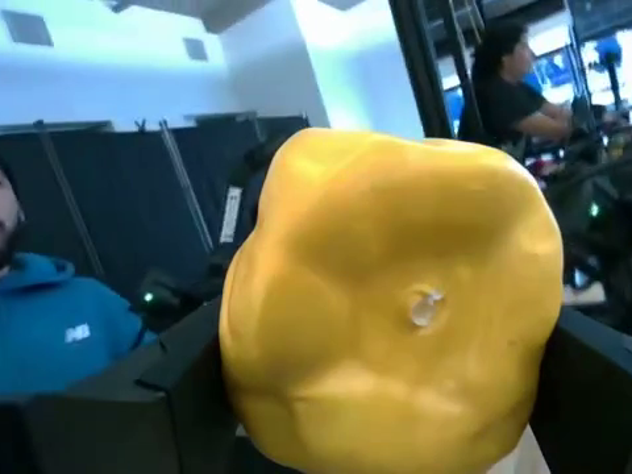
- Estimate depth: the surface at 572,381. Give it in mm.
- 75 millimeters
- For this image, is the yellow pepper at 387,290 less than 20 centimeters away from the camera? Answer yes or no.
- yes
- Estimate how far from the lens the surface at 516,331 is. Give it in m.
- 0.075 meters
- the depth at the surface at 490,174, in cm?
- 7.1 centimeters
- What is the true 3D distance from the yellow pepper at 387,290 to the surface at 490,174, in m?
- 0.026 meters
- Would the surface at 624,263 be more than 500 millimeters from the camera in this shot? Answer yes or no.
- no
